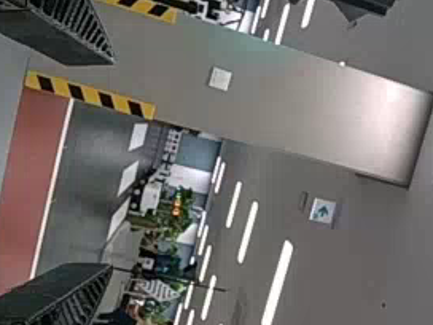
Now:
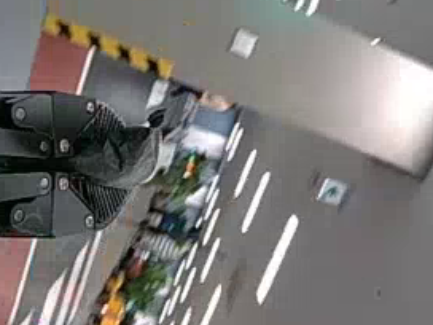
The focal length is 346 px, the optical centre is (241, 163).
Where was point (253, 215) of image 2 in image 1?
[248, 244]
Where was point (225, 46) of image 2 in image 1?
[204, 81]
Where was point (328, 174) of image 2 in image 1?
[316, 194]
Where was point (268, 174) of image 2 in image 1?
[256, 203]
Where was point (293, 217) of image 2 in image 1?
[287, 243]
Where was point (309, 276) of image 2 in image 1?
[312, 299]
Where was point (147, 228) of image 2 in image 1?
[140, 271]
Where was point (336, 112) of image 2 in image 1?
[317, 133]
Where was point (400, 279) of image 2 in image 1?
[401, 288]
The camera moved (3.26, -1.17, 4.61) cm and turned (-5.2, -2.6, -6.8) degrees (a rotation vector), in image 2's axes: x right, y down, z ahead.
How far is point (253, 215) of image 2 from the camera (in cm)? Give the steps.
Same point in image 1: (248, 244)
Lens distortion: small
Without the rotation = (248, 244) rotated by (5.2, 2.6, 6.8) degrees = (256, 213)
Parallax in x = 256 - 253 = 3 px, too small to triangulate
Depth by eye ≈ 549.7 cm
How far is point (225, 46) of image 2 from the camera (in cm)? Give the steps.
Same point in image 1: (204, 81)
Lens distortion: small
Without the rotation = (204, 81) rotated by (5.2, 2.6, 6.8) degrees = (231, 44)
Parallax in x = 231 - 225 = 6 px, too small to triangulate
Depth by eye ≈ 210.8 cm
